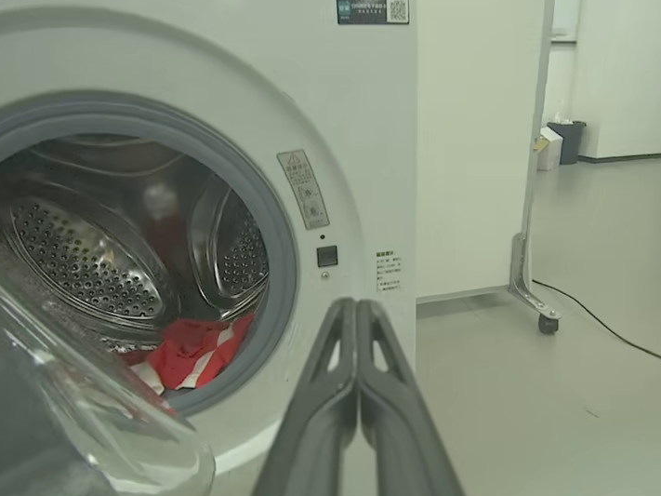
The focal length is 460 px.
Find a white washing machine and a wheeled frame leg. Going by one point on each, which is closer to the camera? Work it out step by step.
White washing machine: at (52, 33), depth ≈ 31.4 cm
Wheeled frame leg: at (519, 271), depth ≈ 120.4 cm
Compare the depths: 31.4 < 120.4
Closer to the camera: white washing machine
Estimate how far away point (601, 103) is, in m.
2.848
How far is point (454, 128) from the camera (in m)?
1.016
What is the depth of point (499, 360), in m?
1.009
